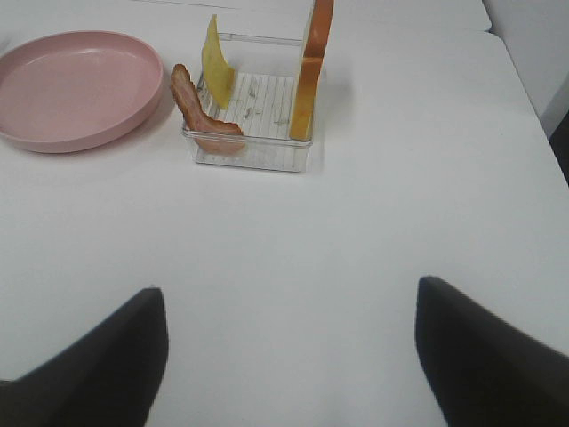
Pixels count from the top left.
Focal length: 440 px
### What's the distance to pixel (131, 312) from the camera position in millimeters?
approx. 100 mm

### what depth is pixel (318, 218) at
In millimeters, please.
approx. 433 mm

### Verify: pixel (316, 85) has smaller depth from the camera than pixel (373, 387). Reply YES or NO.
NO

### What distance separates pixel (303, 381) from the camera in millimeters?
approx. 334 mm

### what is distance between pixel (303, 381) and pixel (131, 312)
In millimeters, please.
approx. 264 mm

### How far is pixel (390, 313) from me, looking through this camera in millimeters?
approx. 371 mm

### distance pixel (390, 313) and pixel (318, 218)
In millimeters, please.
approx. 112 mm

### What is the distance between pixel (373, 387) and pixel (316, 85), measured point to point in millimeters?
approx. 275 mm

